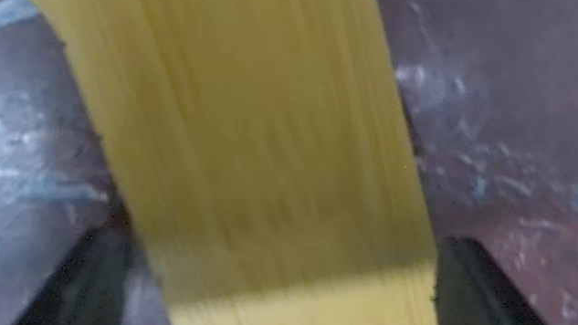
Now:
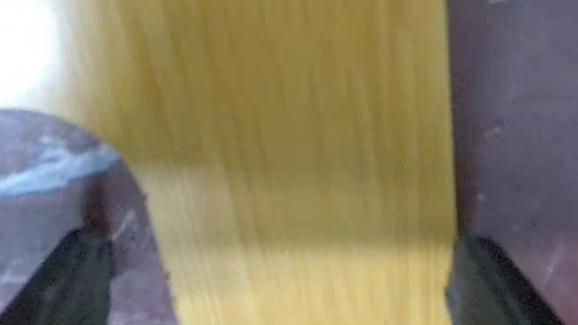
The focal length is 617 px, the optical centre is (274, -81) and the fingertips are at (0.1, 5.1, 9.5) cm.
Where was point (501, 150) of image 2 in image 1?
out of view
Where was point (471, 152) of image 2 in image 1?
out of view
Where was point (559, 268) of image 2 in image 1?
[563, 30]
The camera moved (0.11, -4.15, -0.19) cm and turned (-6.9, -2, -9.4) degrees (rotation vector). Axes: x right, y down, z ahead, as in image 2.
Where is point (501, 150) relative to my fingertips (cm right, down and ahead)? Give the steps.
Match in image 1: out of view, so can't triangulate
Estimated depth ≈ 9.3 cm
Right of the camera ≈ 3.4 cm
Down from the camera ≈ 3.2 cm
From the fingertips = (right, down, depth) − fingertips = (3.4, 3.2, 9.3) − (0.1, 5.1, 9.5) = (3.3, -1.9, -0.2) cm
If I closed now, would that point be between the fingertips? maybe
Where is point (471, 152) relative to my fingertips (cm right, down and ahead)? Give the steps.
Match in image 1: out of view, so can't triangulate
Estimated depth ≈ 9.3 cm
Right of the camera ≈ 3.0 cm
Down from the camera ≈ 3.3 cm
From the fingertips = (right, down, depth) − fingertips = (3.0, 3.3, 9.3) − (0.1, 5.1, 9.5) = (2.9, -1.8, -0.2) cm
If I closed now, would that point be between the fingertips? maybe
